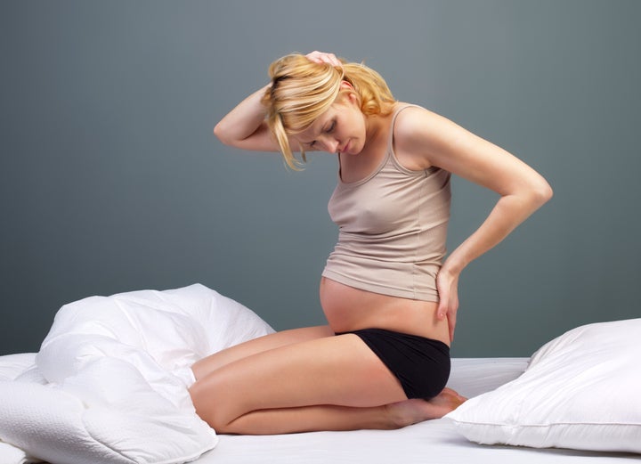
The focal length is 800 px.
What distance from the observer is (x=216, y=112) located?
3773 millimetres

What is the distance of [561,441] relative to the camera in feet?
5.43

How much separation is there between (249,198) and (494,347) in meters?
1.35

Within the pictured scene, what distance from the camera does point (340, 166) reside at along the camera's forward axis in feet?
7.04

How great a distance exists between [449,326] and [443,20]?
6.49ft

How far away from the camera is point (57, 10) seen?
380 cm

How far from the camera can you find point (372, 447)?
176 centimetres

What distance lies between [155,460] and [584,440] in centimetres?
87

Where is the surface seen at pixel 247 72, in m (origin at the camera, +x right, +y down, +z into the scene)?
(-0.34, -0.74, 3.73)

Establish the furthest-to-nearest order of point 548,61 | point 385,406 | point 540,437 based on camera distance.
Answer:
point 548,61
point 385,406
point 540,437

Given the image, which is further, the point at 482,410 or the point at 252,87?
the point at 252,87

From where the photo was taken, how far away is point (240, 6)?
3.72 metres

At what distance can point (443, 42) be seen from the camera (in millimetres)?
3629

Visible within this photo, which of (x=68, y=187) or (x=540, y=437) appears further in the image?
(x=68, y=187)

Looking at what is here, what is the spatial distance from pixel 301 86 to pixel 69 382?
33.7 inches

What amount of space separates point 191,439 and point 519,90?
8.06 feet

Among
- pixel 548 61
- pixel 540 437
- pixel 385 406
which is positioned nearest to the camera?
pixel 540 437

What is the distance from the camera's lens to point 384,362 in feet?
6.32

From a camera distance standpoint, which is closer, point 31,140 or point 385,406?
point 385,406

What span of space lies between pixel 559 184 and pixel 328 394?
206 centimetres

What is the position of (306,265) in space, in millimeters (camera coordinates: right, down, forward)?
(-65, 160, 3793)

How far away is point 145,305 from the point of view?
2.44m

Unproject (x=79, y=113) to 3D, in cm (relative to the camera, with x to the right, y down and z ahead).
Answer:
(-115, -57, 384)
